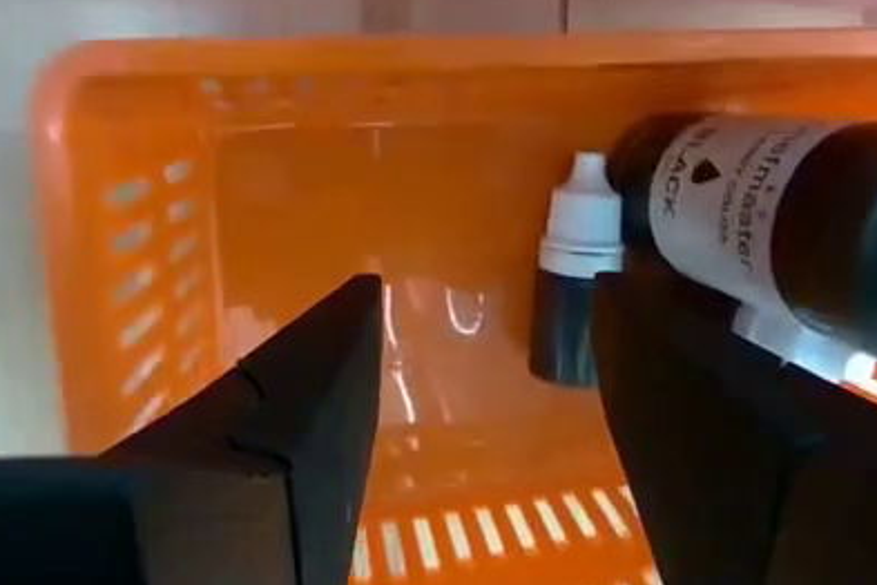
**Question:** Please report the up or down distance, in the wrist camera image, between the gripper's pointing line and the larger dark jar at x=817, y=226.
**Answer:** up 1.5 centimeters

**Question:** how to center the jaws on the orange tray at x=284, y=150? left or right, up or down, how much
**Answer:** left 4.1 centimeters / up 1.1 centimeters

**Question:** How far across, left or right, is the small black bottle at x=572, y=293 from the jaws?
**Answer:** right 1.8 centimeters

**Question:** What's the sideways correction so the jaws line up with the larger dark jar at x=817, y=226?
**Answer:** right 4.3 centimeters

